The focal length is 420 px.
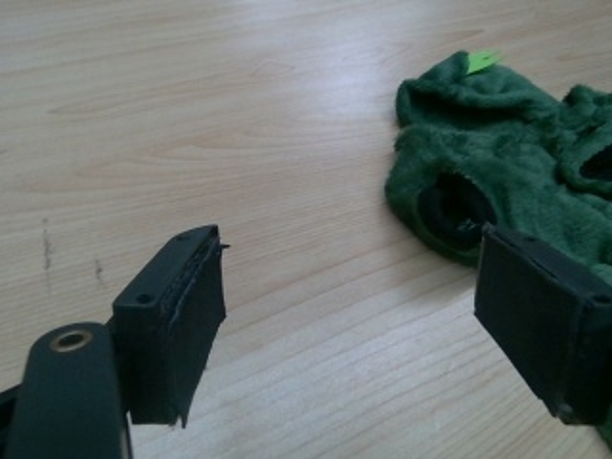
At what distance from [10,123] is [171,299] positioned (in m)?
0.23

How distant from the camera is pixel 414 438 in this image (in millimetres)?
161

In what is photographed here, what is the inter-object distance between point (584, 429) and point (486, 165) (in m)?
0.13

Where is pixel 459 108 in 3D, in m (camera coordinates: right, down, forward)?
(0.100, -0.079, 0.268)

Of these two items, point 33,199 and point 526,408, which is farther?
point 33,199

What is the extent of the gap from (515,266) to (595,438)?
13.6 cm

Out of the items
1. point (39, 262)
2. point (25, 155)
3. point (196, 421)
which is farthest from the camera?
point (25, 155)

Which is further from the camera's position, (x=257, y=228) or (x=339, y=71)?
(x=339, y=71)

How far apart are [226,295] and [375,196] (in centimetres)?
9.8

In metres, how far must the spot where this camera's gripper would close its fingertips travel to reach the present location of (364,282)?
0.09

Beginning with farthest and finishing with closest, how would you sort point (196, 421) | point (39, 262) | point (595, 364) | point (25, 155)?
point (25, 155)
point (39, 262)
point (196, 421)
point (595, 364)

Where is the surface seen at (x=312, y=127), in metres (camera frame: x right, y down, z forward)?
(0.004, -0.063, 0.257)

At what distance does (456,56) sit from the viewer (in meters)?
0.28

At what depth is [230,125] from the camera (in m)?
0.25

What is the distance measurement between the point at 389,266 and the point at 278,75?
15.9cm

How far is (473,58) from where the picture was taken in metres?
0.28

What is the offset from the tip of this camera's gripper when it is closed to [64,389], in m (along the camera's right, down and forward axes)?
(-0.042, 0.014, -0.058)

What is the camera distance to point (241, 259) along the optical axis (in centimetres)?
20.0

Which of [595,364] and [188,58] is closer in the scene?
[595,364]

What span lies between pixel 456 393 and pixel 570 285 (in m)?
0.12

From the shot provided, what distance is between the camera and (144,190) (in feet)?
0.72

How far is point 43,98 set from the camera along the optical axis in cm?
25.2

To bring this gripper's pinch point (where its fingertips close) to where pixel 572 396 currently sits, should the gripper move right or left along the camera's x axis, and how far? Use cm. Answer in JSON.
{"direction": "right", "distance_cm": 3.6}

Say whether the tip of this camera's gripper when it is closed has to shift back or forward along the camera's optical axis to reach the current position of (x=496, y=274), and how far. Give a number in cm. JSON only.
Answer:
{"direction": "back", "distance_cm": 2.3}

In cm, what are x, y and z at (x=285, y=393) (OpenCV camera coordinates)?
(-0.8, 6.6, 16.7)

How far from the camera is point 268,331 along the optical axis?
0.592 ft

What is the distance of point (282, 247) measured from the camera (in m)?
0.21
